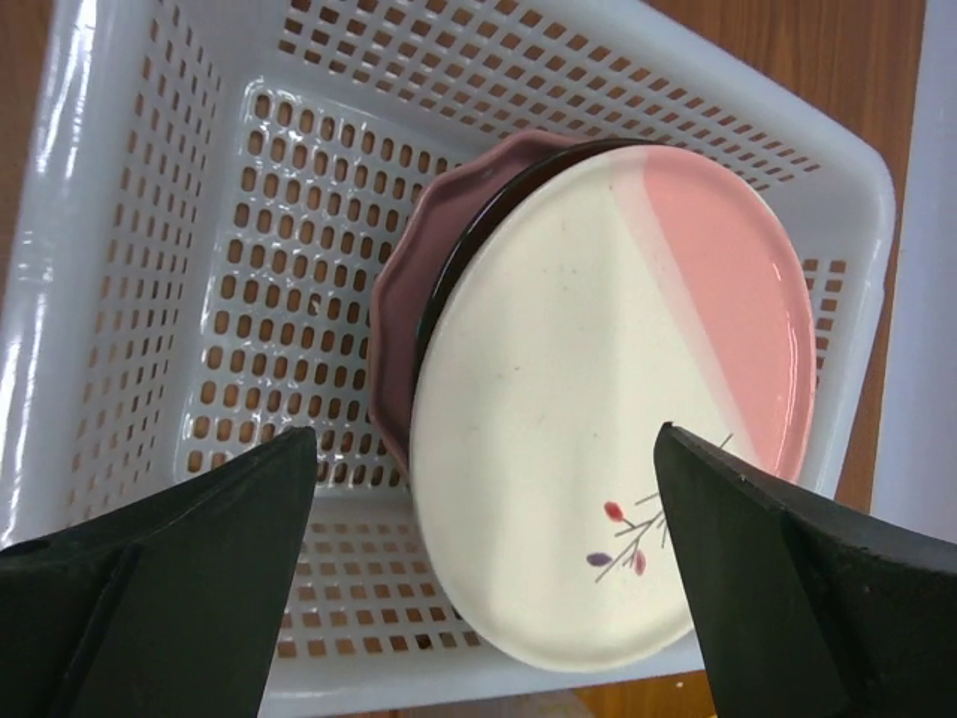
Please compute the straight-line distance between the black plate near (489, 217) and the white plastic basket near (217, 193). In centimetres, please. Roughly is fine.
12 centimeters

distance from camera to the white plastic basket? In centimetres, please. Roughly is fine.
25 centimeters

